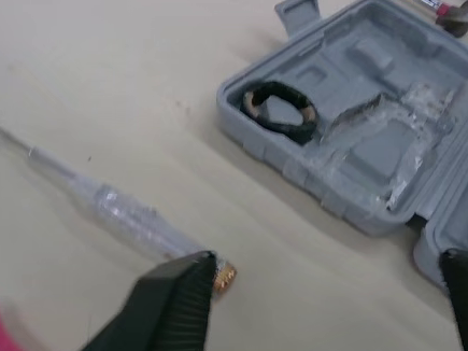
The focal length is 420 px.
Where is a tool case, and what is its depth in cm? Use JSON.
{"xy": [421, 137], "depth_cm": 25.9}
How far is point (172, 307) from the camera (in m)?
0.074
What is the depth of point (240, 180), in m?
0.211
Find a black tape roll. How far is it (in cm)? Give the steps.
Pixel: (258, 93)
Endpoints: (244, 92), (316, 125)
Size in the image = sqrt((316 - 244)**2 + (125 - 92)**2) = 79 px
Actual size ~ 4.2 cm
Depth = focal length * actual size / size in the image = 420 * 4.2 / 79 = 22.3 cm
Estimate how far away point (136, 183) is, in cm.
19.5
